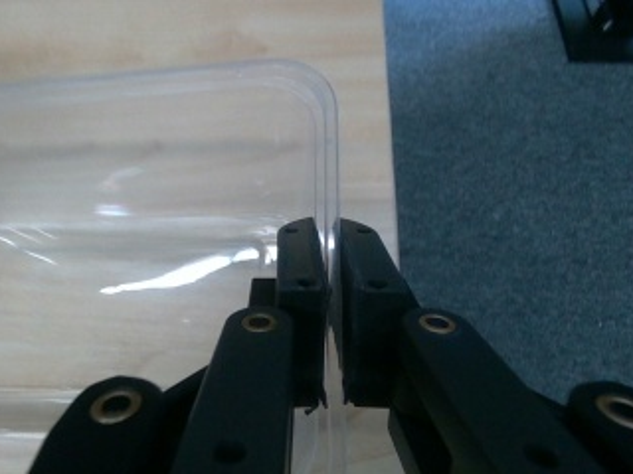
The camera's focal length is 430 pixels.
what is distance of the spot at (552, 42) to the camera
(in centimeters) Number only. 110.2
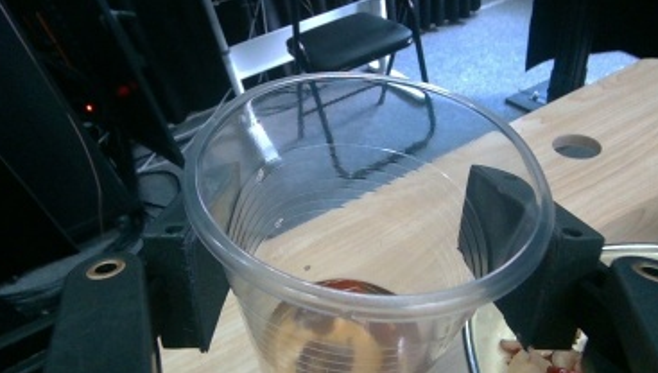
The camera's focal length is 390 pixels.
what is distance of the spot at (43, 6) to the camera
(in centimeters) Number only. 151.8
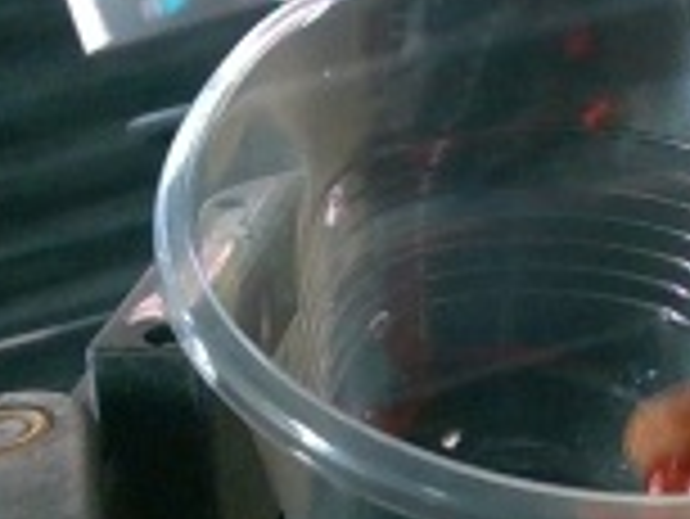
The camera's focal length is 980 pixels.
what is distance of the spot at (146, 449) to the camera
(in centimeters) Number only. 8.0
